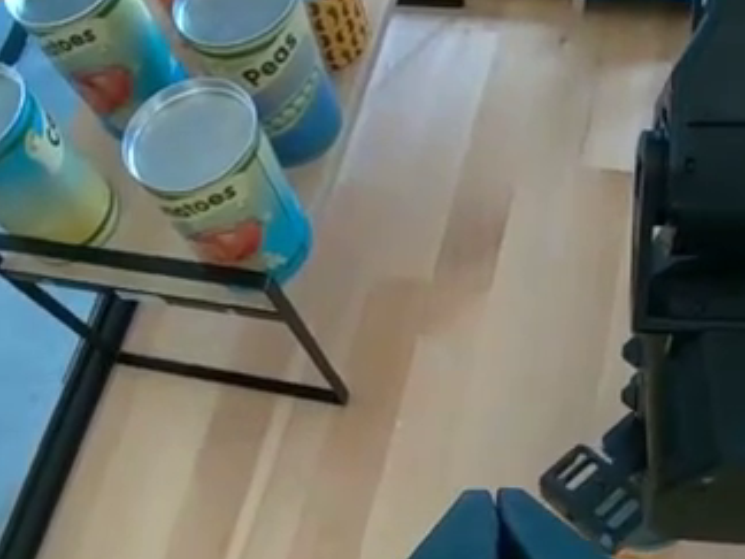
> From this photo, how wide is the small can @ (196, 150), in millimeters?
Around 60 mm.
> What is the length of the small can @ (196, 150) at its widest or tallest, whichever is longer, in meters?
Around 0.097 m.
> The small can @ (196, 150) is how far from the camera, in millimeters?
Around 357 mm.
